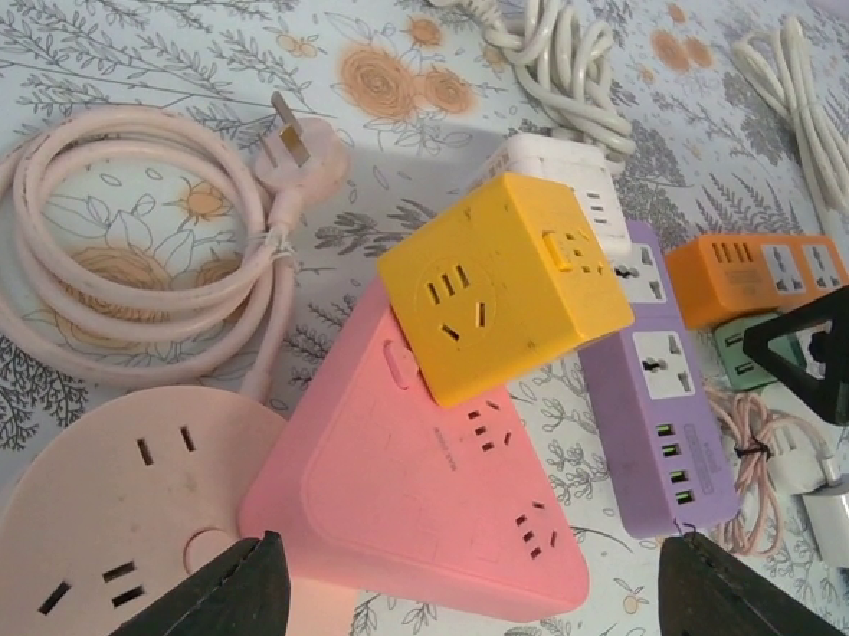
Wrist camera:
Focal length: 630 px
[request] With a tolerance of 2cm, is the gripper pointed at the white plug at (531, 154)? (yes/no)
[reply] no
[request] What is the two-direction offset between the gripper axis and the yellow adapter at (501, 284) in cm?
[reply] 0.9cm right; 0.6cm up
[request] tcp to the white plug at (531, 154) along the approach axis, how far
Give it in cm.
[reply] 20.7cm
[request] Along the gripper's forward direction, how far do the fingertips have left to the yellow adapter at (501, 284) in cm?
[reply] 11.3cm
